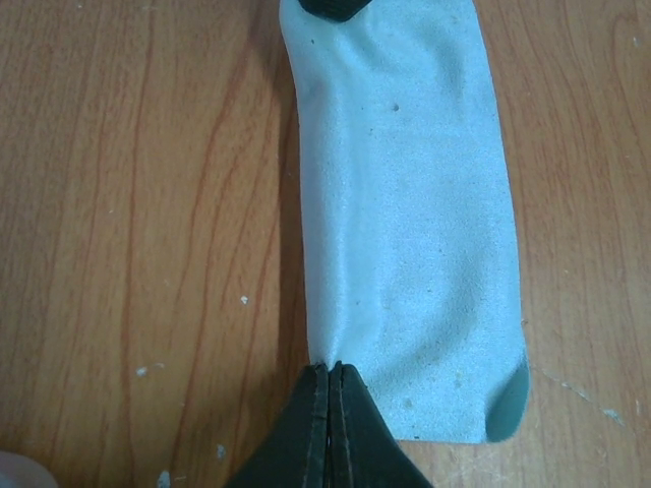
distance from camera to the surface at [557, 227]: 12.6 cm
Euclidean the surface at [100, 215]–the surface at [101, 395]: 4.4 cm
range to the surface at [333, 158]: 10.7 cm
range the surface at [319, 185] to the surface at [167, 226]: 4.1 cm
